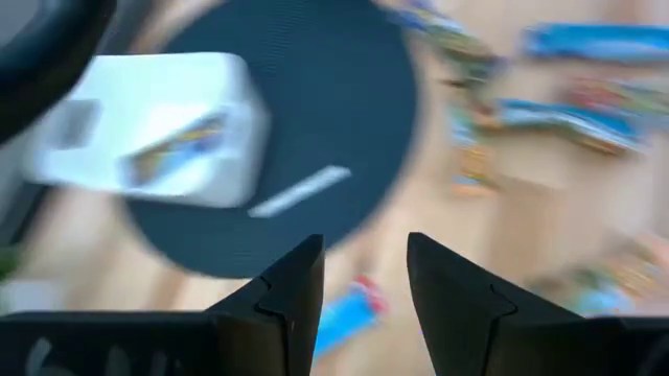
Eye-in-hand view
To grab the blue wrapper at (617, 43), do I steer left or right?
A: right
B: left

A

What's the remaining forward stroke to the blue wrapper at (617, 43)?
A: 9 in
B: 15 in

A

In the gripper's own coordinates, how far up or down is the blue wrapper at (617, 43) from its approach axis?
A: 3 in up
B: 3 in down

A

